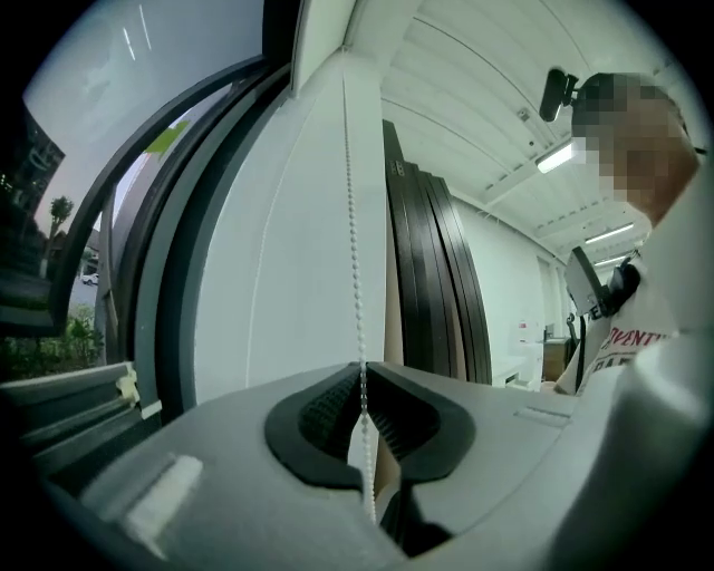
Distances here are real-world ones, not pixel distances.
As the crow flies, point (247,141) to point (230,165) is 6.4 centimetres.
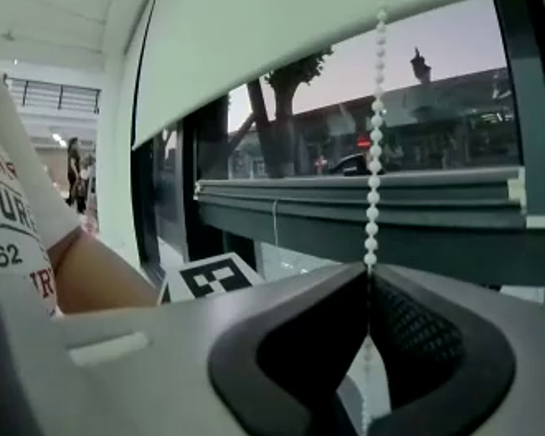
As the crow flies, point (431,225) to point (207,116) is 67.4 centimetres.
